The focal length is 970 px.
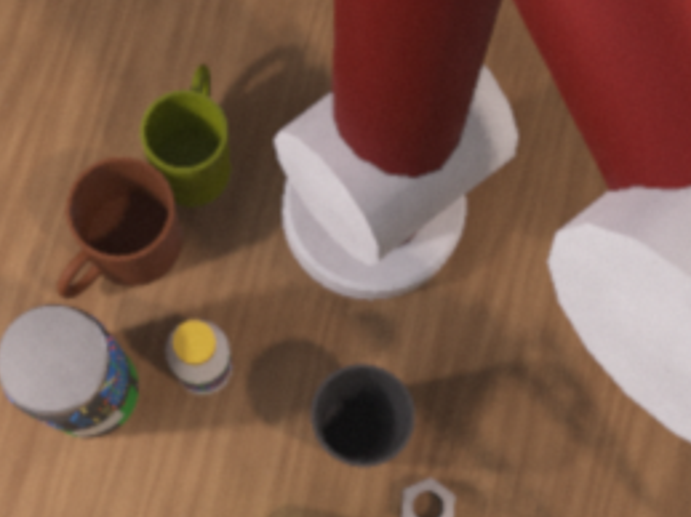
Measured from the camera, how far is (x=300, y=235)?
77.0 cm

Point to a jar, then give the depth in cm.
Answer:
[68, 371], 61.5 cm

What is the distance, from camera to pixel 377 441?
2.493ft

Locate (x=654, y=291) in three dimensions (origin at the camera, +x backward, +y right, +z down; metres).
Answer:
(-0.342, 0.104, 0.013)

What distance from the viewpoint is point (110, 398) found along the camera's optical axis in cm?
65.0

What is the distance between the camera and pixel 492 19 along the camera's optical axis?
19.71 inches

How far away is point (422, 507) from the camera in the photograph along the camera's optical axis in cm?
75.5

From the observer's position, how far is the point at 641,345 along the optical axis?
1.233ft

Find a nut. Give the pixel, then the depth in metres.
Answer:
(444,507), 0.738 metres

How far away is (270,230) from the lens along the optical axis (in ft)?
2.644

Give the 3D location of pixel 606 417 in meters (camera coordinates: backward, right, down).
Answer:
(-0.787, 0.207, 0.129)

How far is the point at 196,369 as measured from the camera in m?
0.682
